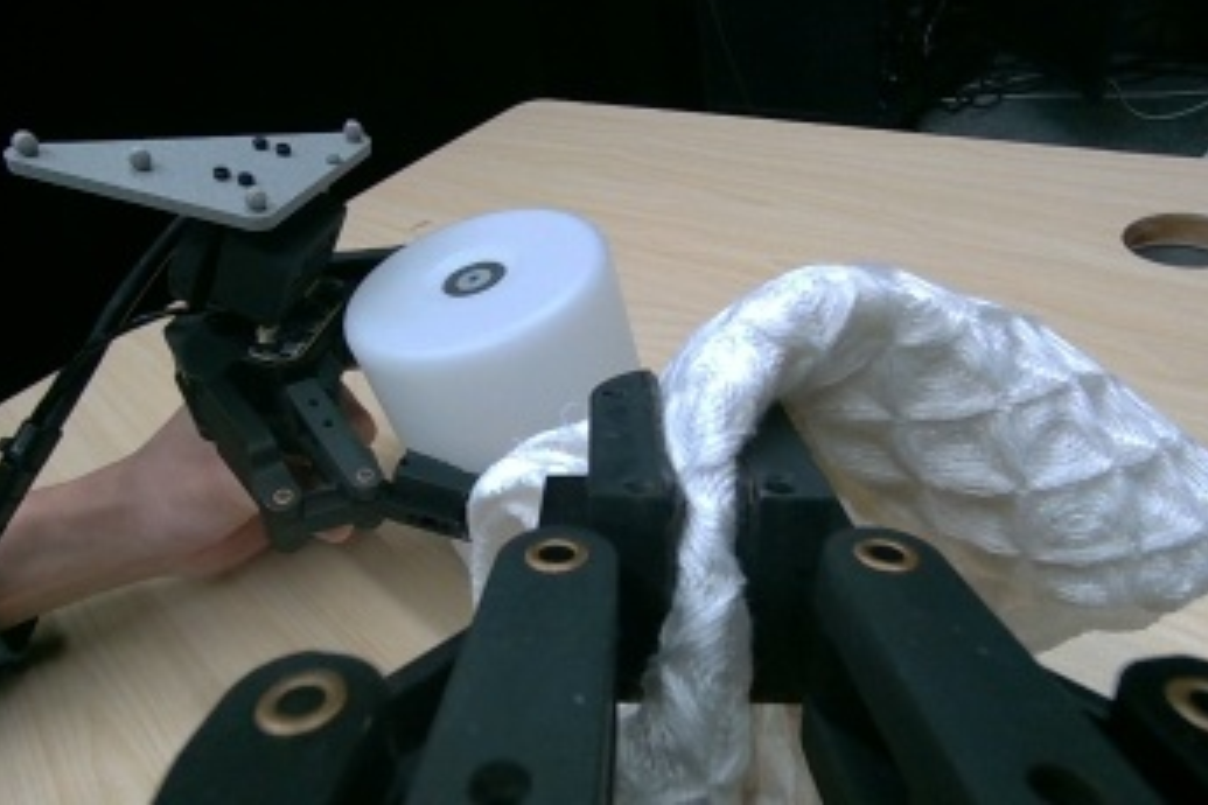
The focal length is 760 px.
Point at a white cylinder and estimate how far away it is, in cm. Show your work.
Location: (488, 323)
Edges: (376, 392), (613, 270)
Apparent span = √((613 - 376)² + (392 - 270)²) = 267 px
Real span ≈ 7.5 cm
Distance = focal length · real span / apparent span = 760 · 7.5 / 267 = 21.3 cm
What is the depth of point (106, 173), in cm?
19.9
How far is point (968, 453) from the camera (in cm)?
10.3
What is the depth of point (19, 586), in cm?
27.2
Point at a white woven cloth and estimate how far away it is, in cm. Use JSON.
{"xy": [982, 439], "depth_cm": 10.0}
